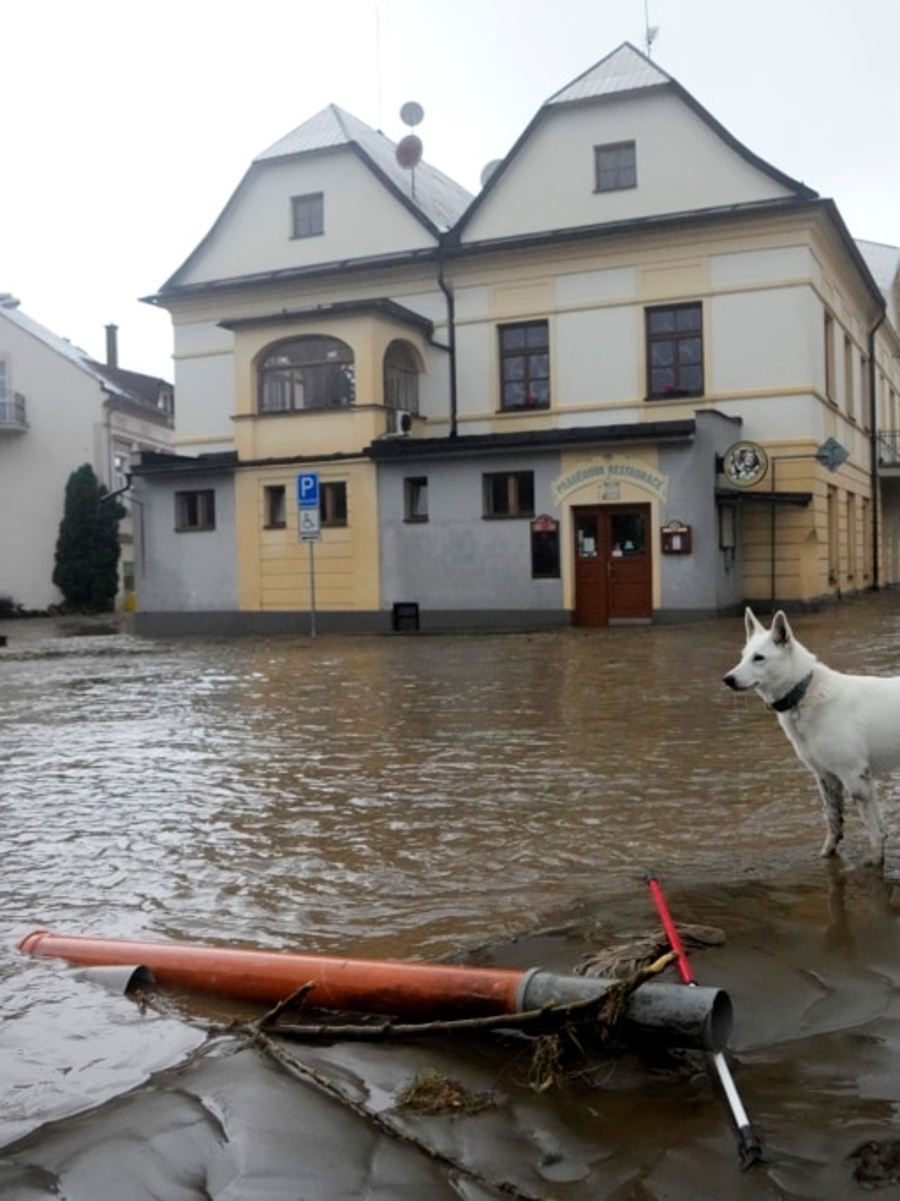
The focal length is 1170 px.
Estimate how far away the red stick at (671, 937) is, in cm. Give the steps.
Endpoints: (652, 877), (691, 984)
Real size: about 36.8 cm
Size in the image = sqrt((691 - 652)^2 + (984 - 877)^2) = 114 px
Depth = focal length * real size / size in the image = 1170 * 36.8 / 114 = 377.7 cm
